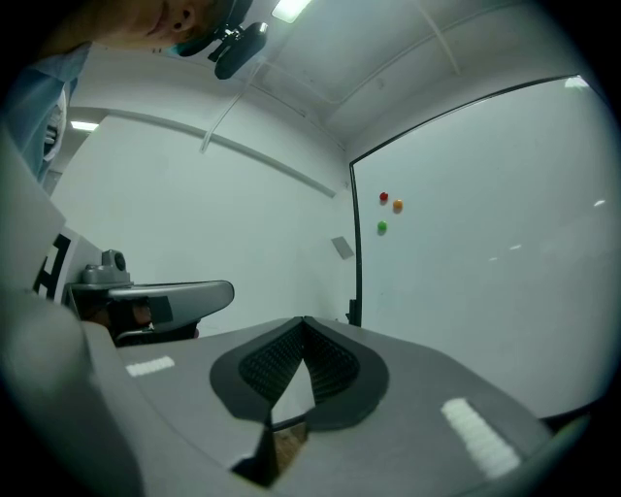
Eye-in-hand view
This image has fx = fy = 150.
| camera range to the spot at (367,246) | 45 centimetres |
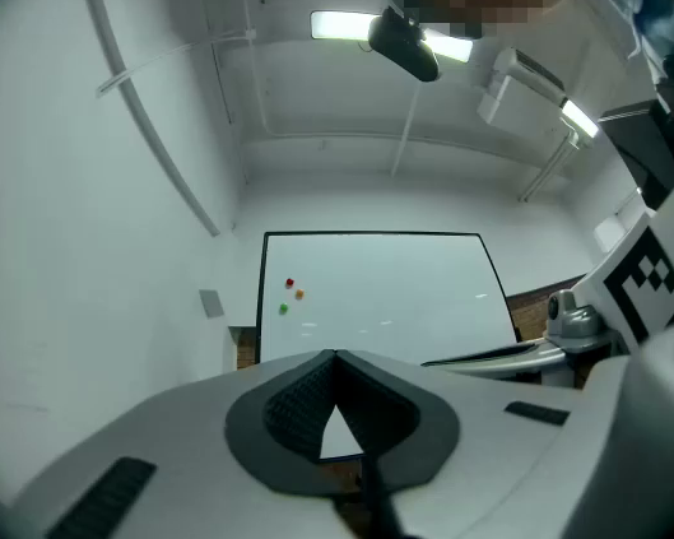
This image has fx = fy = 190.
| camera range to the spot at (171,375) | 77 centimetres |
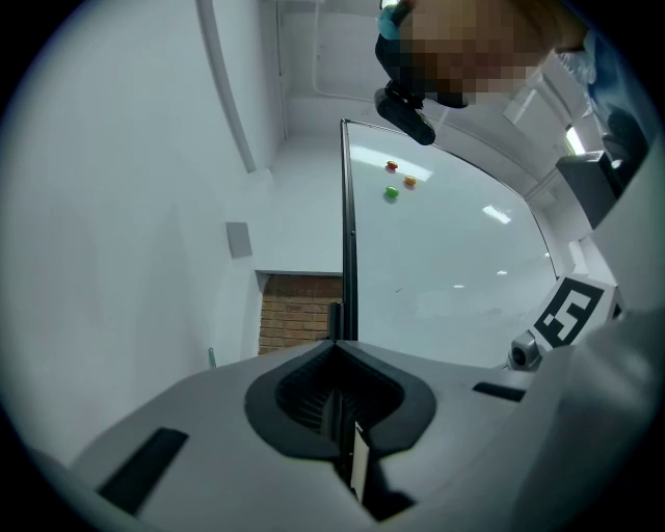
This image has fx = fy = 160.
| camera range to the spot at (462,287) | 24 centimetres |
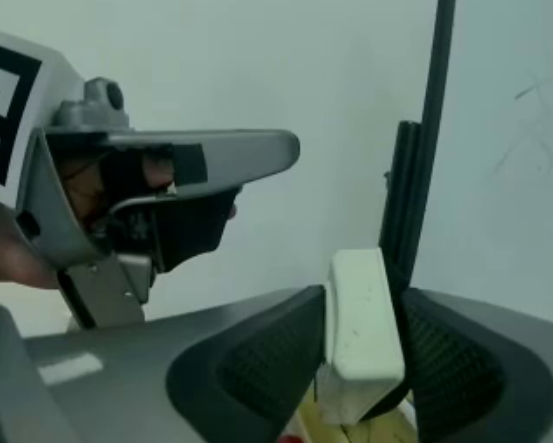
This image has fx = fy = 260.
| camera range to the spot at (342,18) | 64 centimetres |
